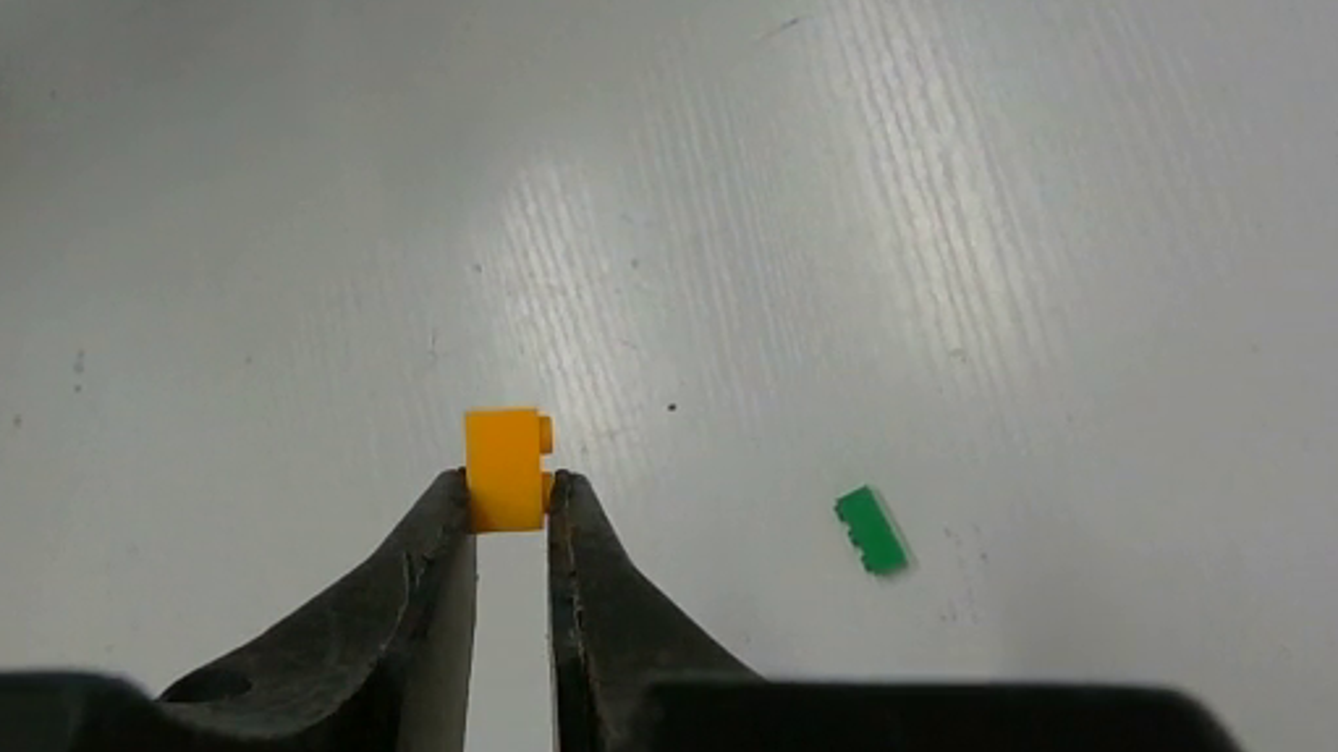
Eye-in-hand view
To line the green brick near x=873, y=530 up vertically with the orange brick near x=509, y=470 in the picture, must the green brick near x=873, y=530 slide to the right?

no

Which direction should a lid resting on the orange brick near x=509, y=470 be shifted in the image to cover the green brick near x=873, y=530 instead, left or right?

right

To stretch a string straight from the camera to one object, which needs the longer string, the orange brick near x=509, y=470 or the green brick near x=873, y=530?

the green brick

